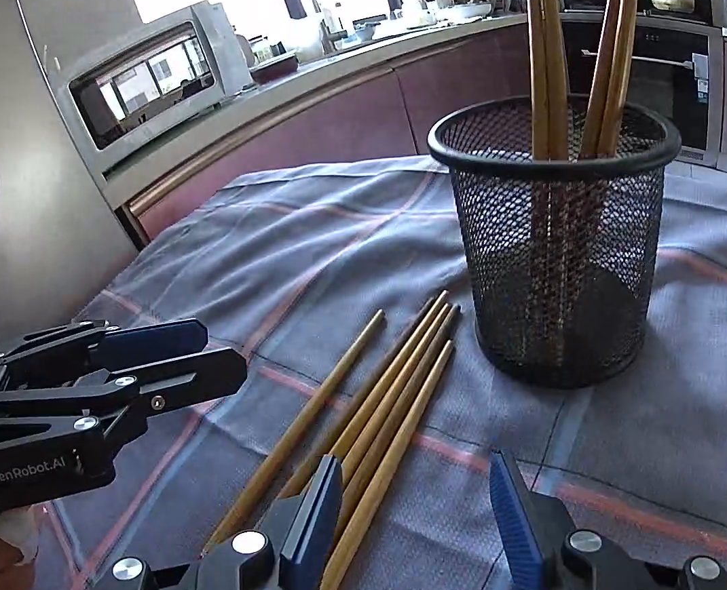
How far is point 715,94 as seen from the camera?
129.6cm

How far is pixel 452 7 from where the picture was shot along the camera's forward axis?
155.8 centimetres

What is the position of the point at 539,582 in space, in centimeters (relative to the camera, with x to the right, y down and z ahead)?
(3.2, 5.3, 5.9)

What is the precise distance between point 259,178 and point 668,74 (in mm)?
2082

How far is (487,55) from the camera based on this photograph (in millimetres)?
1307

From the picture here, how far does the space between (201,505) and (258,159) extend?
0.664m

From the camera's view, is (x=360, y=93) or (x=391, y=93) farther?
(x=391, y=93)

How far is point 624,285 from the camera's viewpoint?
12.4 cm

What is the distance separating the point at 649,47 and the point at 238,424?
7.437 ft

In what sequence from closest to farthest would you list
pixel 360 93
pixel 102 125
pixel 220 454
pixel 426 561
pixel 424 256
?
pixel 426 561, pixel 220 454, pixel 424 256, pixel 102 125, pixel 360 93

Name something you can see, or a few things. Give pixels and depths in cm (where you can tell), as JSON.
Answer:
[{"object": "loose chopsticks", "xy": [369, 428], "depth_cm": 16.2}, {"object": "mesh cup", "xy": [556, 245]}, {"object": "microwave", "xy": [152, 72], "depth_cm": 67.2}]

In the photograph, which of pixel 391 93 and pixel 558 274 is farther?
pixel 391 93

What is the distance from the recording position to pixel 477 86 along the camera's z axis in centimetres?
129.3

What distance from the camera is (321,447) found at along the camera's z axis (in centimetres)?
16.4

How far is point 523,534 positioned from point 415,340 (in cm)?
12.5

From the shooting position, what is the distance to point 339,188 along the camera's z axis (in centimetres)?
36.5

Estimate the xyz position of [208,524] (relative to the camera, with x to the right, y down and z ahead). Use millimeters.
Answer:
(-71, 96, 153)

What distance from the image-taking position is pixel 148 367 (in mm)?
132
